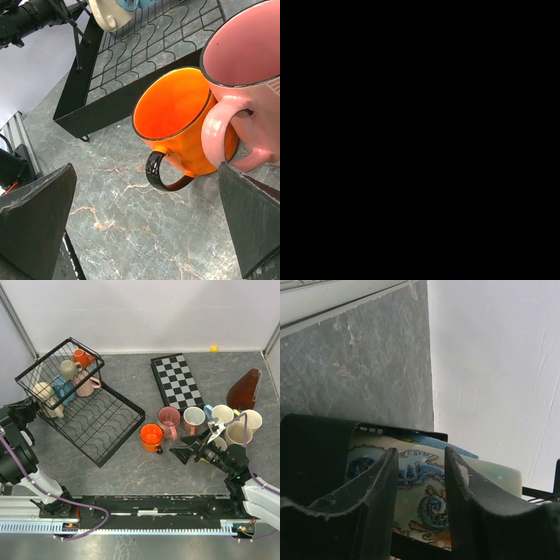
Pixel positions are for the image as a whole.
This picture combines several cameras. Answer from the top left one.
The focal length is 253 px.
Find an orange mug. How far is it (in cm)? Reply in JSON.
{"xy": [177, 117], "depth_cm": 28.5}
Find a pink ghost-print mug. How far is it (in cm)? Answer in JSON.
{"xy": [276, 75], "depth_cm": 14.8}
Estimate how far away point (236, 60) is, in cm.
21.7
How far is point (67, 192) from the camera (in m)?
0.13
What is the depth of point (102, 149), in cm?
41.0
